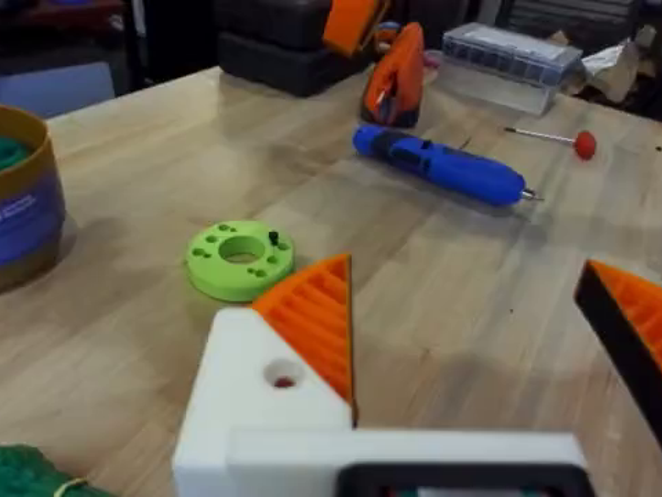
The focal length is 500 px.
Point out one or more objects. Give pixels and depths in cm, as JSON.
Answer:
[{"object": "orange ribbed wedge", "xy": [313, 320], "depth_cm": 16.4}]

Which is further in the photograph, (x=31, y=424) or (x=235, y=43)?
(x=235, y=43)

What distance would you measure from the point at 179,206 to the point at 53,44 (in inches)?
57.44

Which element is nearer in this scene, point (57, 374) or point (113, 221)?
point (57, 374)

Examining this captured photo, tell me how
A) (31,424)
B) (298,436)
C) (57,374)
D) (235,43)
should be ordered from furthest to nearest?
1. (235,43)
2. (57,374)
3. (31,424)
4. (298,436)

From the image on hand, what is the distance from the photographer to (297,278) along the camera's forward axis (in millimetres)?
174

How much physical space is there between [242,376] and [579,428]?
0.954ft

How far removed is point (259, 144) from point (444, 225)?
252mm

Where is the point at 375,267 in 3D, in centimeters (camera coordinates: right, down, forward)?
(4.1, 1.7, 45.1)

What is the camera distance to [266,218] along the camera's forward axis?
1.622 feet

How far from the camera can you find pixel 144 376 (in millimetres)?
336

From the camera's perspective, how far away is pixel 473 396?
346mm

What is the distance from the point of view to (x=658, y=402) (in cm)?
14.9

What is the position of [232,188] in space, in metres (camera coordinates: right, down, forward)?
(-0.103, -0.063, 0.533)

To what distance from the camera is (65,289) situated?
394 mm

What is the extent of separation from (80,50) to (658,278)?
1.827 metres

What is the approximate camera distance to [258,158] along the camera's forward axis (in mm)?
590

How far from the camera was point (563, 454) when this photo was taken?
99mm
